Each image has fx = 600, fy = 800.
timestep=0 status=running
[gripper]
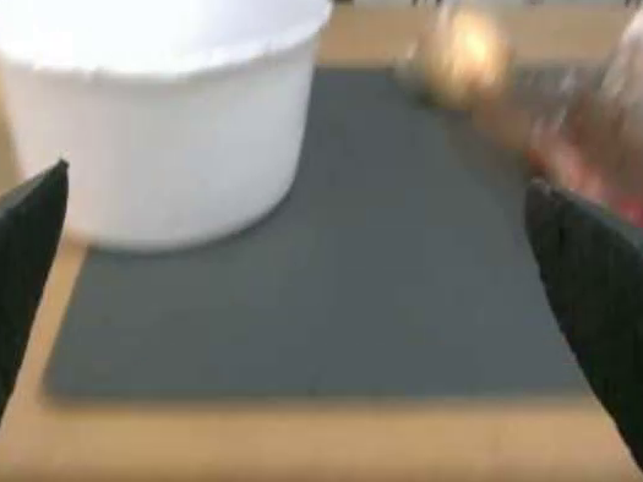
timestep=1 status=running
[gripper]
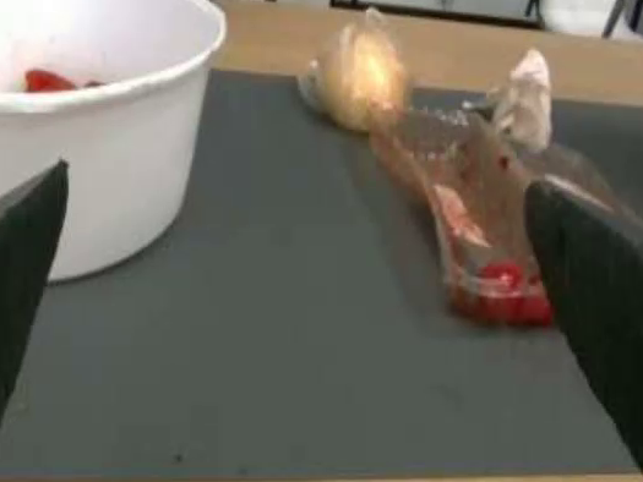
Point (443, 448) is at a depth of 30.1 cm.
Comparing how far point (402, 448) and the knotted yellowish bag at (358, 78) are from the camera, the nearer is point (402, 448).
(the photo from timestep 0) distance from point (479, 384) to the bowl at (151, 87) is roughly 19.4 cm
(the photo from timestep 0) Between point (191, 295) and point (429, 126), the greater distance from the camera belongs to point (429, 126).
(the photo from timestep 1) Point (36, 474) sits 24.2 cm from the camera.
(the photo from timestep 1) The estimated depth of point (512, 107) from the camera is 55.9 cm.
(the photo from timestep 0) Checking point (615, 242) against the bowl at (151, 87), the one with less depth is point (615, 242).
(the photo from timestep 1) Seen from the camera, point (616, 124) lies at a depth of 67.8 cm.
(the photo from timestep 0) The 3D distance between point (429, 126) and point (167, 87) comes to 27.7 cm.
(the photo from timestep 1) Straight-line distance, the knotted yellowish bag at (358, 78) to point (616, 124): 33.2 cm.
